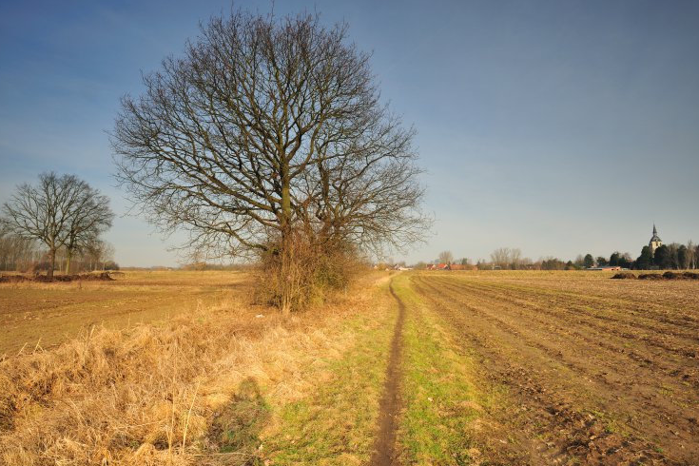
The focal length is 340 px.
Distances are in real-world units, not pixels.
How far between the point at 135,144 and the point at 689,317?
77.0 feet

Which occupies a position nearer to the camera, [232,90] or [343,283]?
[232,90]

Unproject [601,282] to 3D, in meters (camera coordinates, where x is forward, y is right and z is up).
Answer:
(43.06, 31.47, -6.26)

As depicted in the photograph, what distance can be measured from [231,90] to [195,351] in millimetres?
9997

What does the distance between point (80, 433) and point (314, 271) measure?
39.5ft

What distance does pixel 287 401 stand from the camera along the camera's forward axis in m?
5.78

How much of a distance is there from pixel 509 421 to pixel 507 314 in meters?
12.7

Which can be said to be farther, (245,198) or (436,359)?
(245,198)

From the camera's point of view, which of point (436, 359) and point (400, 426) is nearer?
point (400, 426)

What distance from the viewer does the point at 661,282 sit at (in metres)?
41.1

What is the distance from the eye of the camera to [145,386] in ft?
18.5

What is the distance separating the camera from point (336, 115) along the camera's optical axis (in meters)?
15.0

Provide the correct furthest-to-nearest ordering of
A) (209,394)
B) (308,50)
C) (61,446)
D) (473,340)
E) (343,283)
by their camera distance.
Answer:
(343,283), (308,50), (473,340), (209,394), (61,446)

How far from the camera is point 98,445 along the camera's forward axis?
3637 millimetres

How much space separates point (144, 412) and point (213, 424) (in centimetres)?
93

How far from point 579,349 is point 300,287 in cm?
1034

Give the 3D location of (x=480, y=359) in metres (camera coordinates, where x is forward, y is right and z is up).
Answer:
(8.90, 3.41, -3.32)

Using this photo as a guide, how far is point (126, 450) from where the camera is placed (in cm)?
361

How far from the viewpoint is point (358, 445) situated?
4.51 metres

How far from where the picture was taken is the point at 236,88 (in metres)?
13.4

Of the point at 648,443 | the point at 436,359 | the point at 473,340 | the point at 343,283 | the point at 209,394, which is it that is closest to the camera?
the point at 648,443

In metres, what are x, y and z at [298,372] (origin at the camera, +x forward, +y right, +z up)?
(6.98, -1.07, -2.88)

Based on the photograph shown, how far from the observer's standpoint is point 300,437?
4.73m
